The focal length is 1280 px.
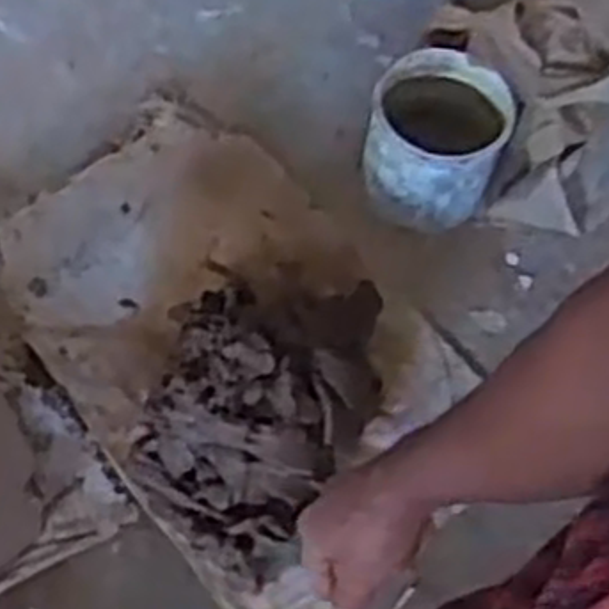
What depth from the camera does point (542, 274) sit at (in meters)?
1.705

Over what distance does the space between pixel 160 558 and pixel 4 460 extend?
241 mm

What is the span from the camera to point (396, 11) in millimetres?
1852

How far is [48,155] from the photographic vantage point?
1.730 m

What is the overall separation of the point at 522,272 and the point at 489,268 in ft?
0.142

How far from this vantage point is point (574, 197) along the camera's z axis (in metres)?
1.718

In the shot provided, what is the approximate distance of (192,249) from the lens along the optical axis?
1700 millimetres

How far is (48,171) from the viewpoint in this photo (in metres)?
1.727

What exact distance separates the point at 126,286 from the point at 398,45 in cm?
52.0

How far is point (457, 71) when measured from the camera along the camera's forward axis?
1.649 m

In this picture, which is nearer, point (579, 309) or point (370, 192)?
point (579, 309)

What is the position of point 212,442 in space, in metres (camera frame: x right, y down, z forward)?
(-0.105, 0.158, 1.445)

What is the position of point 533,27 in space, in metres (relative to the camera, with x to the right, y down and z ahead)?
(0.283, -0.344, 1.639)

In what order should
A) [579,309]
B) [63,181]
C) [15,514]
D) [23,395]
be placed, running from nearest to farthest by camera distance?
[579,309]
[15,514]
[23,395]
[63,181]

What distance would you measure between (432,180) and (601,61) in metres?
0.256

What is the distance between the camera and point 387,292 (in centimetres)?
168.9

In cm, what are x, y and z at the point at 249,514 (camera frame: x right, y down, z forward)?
(-6.5, 24.5, 148.7)

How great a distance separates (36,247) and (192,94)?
0.310 metres

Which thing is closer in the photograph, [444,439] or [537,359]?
[537,359]

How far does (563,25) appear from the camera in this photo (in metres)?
1.639

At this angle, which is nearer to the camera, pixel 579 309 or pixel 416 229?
pixel 579 309

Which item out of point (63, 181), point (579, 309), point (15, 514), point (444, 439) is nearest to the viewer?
point (579, 309)

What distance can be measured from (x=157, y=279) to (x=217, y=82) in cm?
30.9
